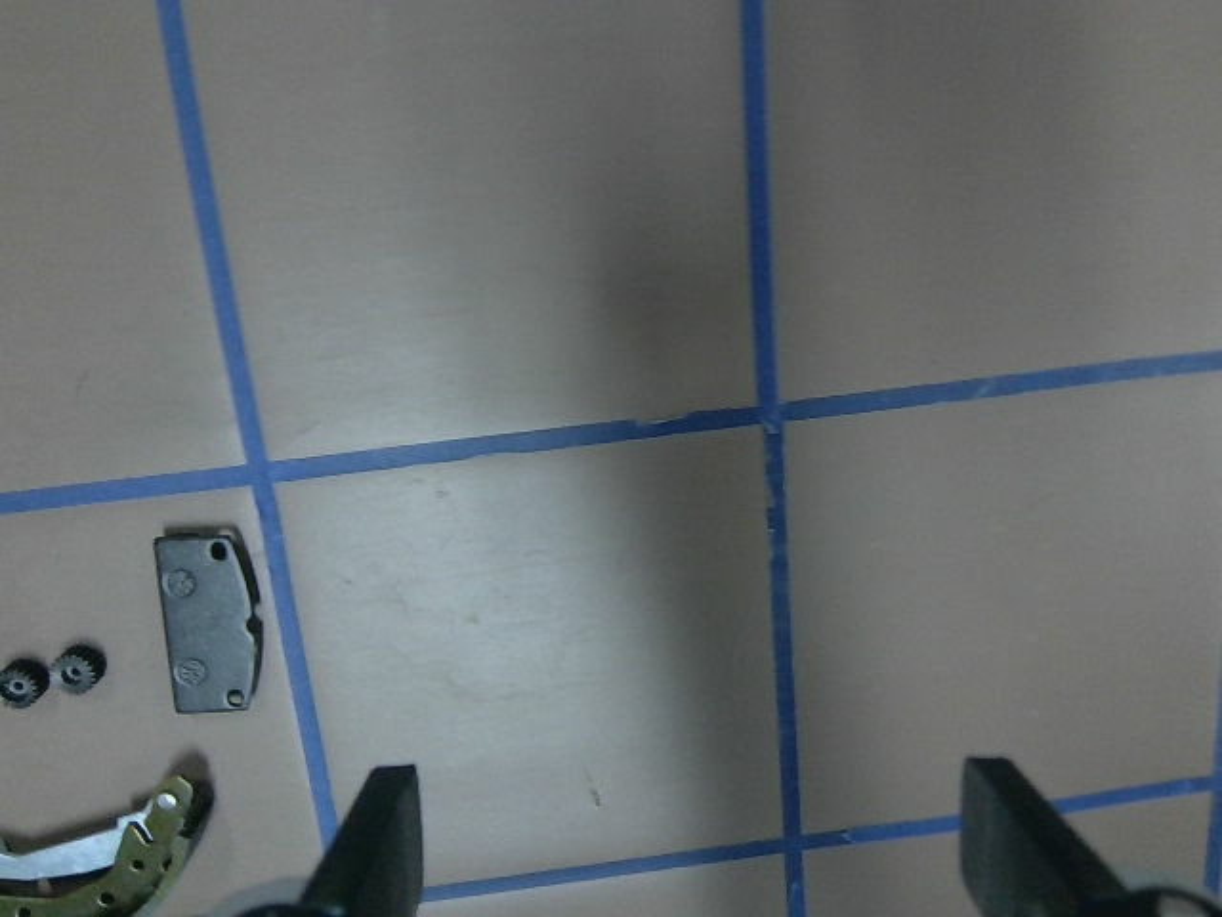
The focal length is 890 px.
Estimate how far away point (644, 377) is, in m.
0.415
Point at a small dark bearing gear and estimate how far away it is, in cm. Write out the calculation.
Position in the image: (23, 679)
Opposite edges: (24, 660), (24, 707)
Size in the image = 707 − 660 = 47 px
Physical size ≈ 2.3 cm
Distance = focal length × physical size / size in the image = 890 × 2.3 / 47 = 43.6 cm
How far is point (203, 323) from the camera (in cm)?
39.6
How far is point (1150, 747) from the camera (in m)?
0.483
